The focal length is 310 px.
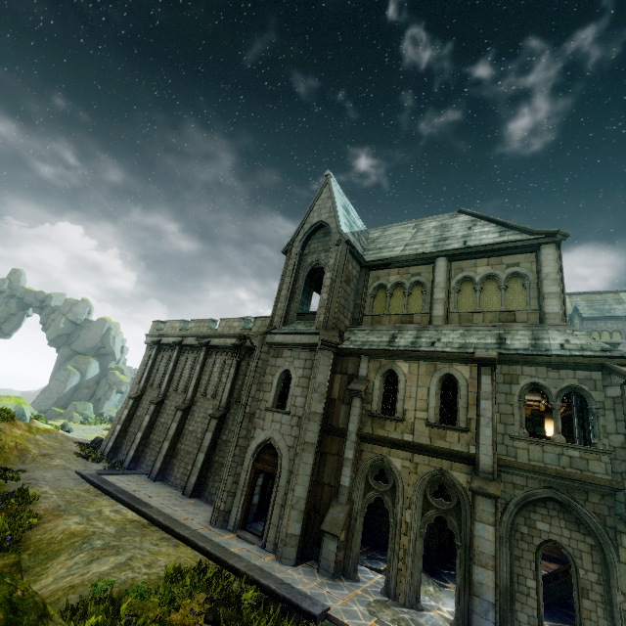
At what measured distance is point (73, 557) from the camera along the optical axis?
381 inches

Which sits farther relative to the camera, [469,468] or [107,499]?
[107,499]

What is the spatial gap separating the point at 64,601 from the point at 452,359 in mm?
13142

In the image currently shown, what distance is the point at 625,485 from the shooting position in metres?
8.41

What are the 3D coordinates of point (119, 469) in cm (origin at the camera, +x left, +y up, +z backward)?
(1231, -1001, -1995)

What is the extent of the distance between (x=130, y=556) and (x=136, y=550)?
2.91 feet

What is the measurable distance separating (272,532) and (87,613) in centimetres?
698

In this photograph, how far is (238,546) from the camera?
1203 centimetres

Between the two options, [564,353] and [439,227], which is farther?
[439,227]

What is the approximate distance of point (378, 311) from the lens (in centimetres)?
3017

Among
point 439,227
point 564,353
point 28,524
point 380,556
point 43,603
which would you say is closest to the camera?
point 43,603

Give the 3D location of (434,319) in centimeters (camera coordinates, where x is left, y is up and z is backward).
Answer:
(-561, -29, -1442)

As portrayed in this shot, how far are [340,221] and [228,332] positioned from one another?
10.7 m

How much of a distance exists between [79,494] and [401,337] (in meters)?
16.5

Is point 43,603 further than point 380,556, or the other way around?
point 380,556

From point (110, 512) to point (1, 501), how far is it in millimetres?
3740

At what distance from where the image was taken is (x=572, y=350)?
33.8 feet

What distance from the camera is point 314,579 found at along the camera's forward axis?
10.6 m

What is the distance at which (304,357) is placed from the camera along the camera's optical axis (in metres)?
14.9

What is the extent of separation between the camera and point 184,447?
64.1 ft

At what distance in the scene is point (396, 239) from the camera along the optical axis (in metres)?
20.0

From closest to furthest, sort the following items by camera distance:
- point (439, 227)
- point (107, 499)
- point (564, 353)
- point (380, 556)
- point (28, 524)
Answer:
point (564, 353)
point (28, 524)
point (380, 556)
point (107, 499)
point (439, 227)

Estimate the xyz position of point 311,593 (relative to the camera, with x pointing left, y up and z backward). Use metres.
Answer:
(0.05, -8.64, -9.65)
